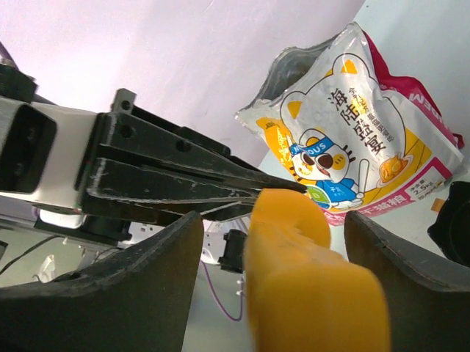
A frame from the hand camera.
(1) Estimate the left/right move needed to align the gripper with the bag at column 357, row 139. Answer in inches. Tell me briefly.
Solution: Around 4.6 inches right.
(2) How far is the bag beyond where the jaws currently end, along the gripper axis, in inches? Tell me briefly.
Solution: 9.5 inches ahead.
